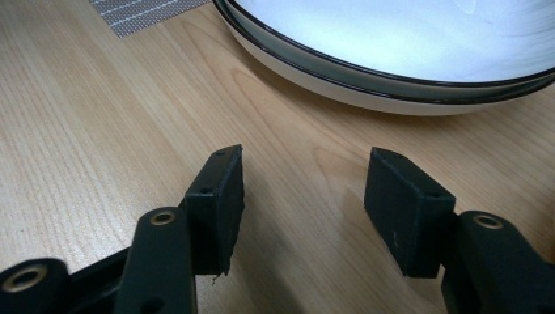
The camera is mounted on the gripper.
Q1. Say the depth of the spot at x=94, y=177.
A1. About 11.1 cm

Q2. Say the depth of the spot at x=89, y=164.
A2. About 11.4 cm

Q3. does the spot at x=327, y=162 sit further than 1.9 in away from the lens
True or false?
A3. True

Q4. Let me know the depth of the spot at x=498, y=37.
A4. About 14.2 cm

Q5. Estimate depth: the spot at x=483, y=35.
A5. About 14.6 cm

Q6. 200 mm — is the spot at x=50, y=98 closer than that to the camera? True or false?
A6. True

